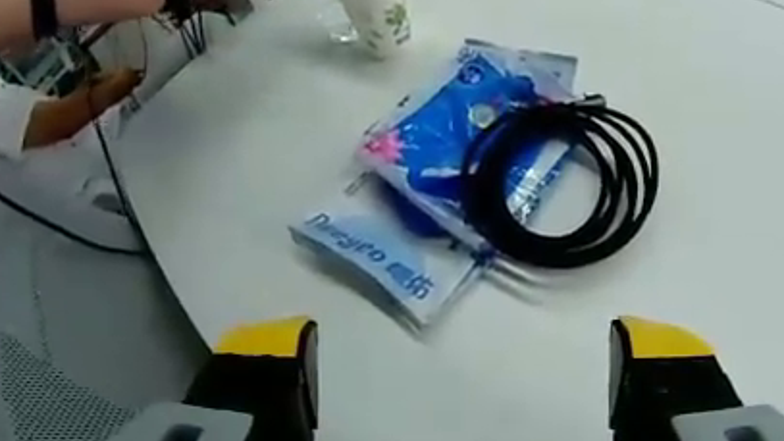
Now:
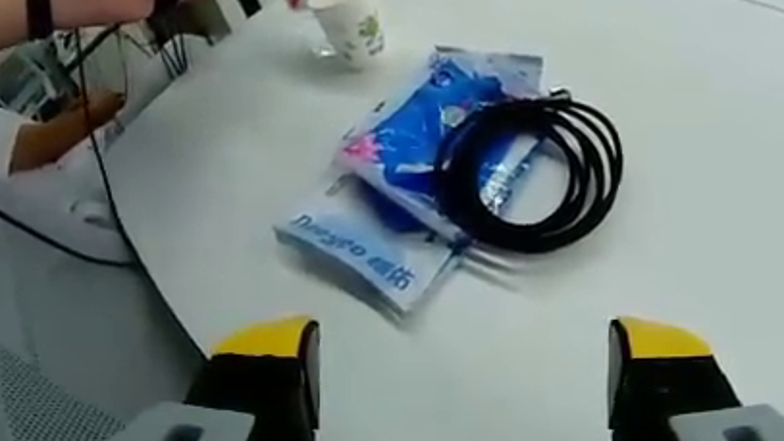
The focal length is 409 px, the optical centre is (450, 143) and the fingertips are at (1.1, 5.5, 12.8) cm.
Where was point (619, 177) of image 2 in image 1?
[654, 192]
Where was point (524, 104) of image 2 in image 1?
[558, 108]
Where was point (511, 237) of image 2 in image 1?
[537, 250]
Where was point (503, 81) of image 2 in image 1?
[536, 82]
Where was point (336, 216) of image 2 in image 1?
[355, 218]
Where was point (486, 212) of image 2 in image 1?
[512, 222]
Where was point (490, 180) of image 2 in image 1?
[518, 186]
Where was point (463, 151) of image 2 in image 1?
[491, 155]
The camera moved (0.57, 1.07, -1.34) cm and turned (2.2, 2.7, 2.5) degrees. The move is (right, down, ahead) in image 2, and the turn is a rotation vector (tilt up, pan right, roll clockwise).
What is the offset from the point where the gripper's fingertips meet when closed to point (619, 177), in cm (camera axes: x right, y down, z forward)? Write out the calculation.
Same point in image 1: (654, 192)
Lens distortion: too large to triangulate
Estimated depth ≈ 22.3 cm
Right of the camera ≈ 9.9 cm
Down from the camera ≈ 2.0 cm
Offset = (right, down, depth) - fingertips = (9.9, 2.0, 22.3) - (1.1, 5.5, 12.8) = (8.8, -3.5, 9.5) cm
Would the fingertips close on that exact spot? no
